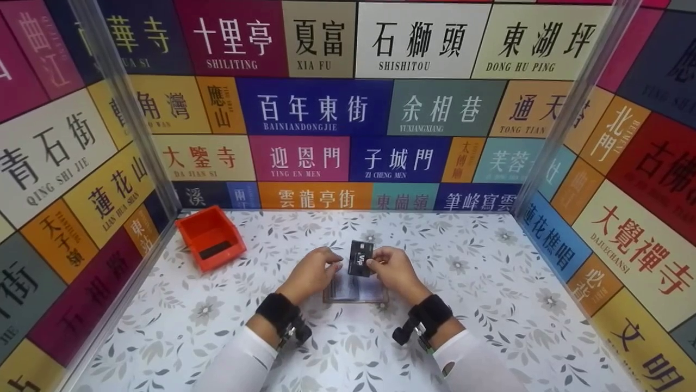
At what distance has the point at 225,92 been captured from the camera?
0.779 metres

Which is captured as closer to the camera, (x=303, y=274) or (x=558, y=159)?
(x=303, y=274)

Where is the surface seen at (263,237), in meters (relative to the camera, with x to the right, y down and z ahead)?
(-0.240, 0.113, 0.879)

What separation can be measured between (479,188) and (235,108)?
2.736ft

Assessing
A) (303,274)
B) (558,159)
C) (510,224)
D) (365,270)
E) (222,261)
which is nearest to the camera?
(303,274)

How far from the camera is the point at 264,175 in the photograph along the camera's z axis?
95.5 cm

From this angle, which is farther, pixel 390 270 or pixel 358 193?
pixel 358 193

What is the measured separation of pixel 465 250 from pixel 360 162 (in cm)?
41.8

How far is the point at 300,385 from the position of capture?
562 mm

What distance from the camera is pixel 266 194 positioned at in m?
0.995

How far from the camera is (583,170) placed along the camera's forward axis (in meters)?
0.774

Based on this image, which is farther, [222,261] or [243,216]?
[243,216]

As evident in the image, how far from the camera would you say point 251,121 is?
2.732ft

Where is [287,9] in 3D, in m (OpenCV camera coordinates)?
(-0.120, -0.428, 0.644)

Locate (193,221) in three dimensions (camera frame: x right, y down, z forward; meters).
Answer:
(-0.424, 0.060, 0.822)

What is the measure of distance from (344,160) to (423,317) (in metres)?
0.526

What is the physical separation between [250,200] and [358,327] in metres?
0.580

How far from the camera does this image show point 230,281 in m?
0.753

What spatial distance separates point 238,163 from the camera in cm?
92.4

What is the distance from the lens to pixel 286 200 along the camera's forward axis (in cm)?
100.5

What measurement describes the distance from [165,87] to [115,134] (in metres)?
0.182

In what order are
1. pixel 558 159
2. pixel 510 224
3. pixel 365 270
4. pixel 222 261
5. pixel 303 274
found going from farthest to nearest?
pixel 510 224, pixel 558 159, pixel 222 261, pixel 365 270, pixel 303 274

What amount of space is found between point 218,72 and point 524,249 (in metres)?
1.001
